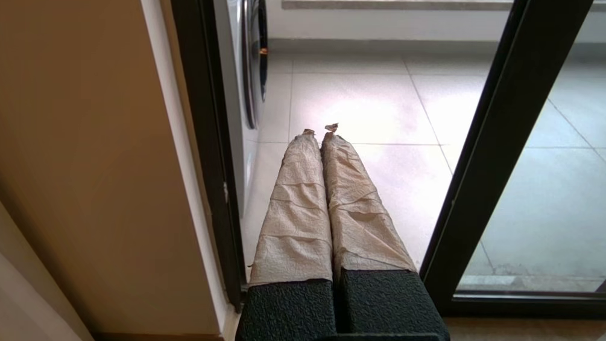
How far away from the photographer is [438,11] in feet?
7.207

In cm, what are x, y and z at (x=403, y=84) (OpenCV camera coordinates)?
(50.0, -43.4, 199.1)

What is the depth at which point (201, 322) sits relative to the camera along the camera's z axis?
919 millimetres

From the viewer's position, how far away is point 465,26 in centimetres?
225.0

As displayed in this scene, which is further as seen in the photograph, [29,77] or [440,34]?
[440,34]

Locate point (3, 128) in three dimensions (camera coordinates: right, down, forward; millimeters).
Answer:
(-486, -68, 606)

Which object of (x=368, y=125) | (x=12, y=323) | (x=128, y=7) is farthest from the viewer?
(x=368, y=125)

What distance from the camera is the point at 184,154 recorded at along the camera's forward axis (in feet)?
2.152

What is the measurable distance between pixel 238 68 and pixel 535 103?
69.4 cm

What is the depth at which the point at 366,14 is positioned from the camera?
7.300ft

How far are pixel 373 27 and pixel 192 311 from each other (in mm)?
1922

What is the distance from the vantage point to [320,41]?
2.350 meters

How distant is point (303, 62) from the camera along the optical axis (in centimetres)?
216.0

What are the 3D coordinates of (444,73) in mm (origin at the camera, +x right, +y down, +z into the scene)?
(724, -498, 2047)

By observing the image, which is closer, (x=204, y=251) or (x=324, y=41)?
(x=204, y=251)

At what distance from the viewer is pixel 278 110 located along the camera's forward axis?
1842 mm

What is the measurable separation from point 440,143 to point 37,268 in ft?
4.784

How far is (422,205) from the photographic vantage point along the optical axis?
140.2 cm

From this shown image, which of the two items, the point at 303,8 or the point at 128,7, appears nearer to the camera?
the point at 128,7

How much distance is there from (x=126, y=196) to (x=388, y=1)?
197.0cm

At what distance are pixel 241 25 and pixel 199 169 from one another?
494 mm

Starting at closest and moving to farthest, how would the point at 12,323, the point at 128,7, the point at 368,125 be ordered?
the point at 128,7 → the point at 12,323 → the point at 368,125

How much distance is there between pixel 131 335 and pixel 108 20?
82.8cm
